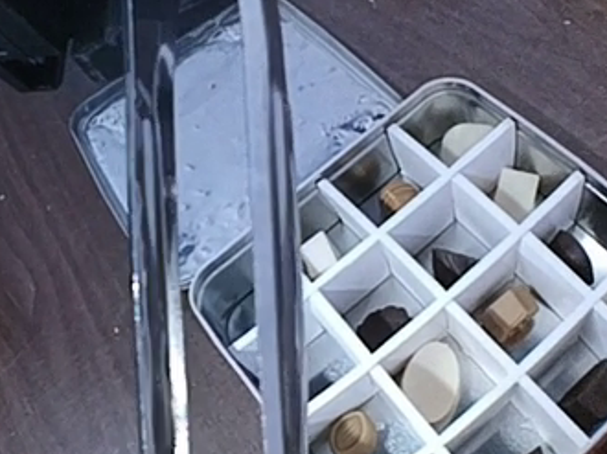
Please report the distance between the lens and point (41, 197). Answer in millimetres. 427 millimetres
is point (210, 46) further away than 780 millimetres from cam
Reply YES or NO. NO
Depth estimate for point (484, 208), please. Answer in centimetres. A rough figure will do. 28 centimetres
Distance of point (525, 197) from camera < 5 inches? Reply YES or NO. NO
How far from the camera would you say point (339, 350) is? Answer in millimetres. 279 millimetres
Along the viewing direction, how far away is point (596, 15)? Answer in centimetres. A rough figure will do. 38 centimetres
